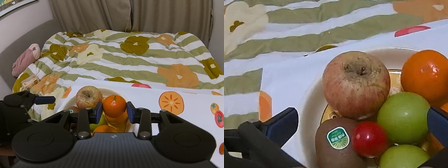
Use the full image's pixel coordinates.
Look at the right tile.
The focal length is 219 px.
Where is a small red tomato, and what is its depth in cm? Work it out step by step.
Location: (370, 139)
Edge pixels: (352, 139), (388, 139)
Size in pixels = 388 - 352 = 36 px
Real size ≈ 3.0 cm
Distance = focal length × real size / size in pixels = 219 × 3.0 / 36 = 18.2 cm
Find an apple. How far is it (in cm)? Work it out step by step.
Location: (356, 84)
Edge pixels: (322, 74), (387, 95)
Size in pixels = √((387 - 322)² + (95 - 74)²) = 68 px
Real size ≈ 6.6 cm
Distance = focal length × real size / size in pixels = 219 × 6.6 / 68 = 21.3 cm
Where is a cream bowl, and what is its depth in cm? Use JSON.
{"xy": [308, 109], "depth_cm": 22.5}
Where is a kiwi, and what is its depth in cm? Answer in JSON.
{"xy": [337, 145], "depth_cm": 18.1}
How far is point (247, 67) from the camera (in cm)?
58.0
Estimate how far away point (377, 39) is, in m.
0.348
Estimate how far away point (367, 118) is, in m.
0.211
